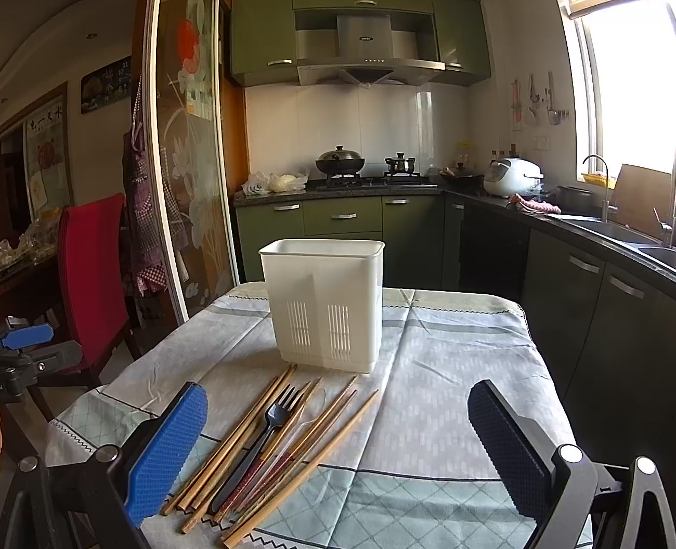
Say whether the kitchen counter seen at <554, 222> is located less than 70 cm from the camera that shot this. Answer yes or no. Answer: No
The black fork seen at <266, 431> closer than the table seen at <440, 538>? Answer yes or no. Answer: No
How far off is the surface at <462, 330> from whoever took this picture? (in cm) Number only. Answer: 47.7
Calculate the distance from the holder seen at <328, 309> to the surface at <94, 236>. (in cm) Number only. Answer: 102.8
what is distance between the kitchen counter seen at <554, 222> and the table seen at <440, 538>
(in cm) Number only. Answer: 105.5
Along the viewing direction, how far away is the surface at <398, 180>? (in cm) Number only. Answer: 206.7
Identify whichever of the surface at <280, 227> and the holder seen at <328, 309> lies farther from the camera. Answer: surface at <280, 227>
